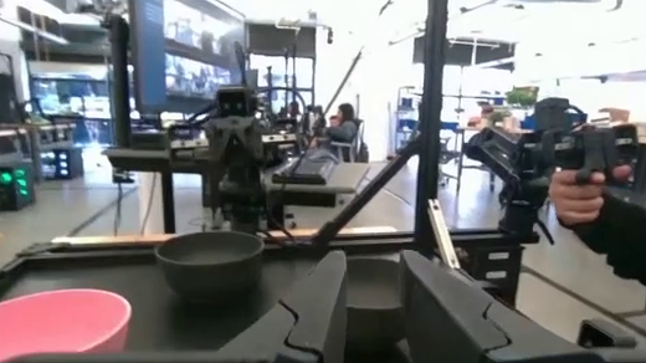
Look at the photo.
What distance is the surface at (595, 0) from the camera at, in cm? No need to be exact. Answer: The depth is 460 centimetres.
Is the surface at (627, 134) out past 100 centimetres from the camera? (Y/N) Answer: N
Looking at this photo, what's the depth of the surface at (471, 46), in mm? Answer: Somewhere near 5255 millimetres.
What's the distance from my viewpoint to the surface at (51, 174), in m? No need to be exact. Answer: Maybe 5.67 metres.
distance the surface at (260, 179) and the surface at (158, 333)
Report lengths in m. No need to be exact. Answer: About 0.32 metres apart.
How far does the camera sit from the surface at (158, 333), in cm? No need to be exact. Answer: Its depth is about 49 centimetres.
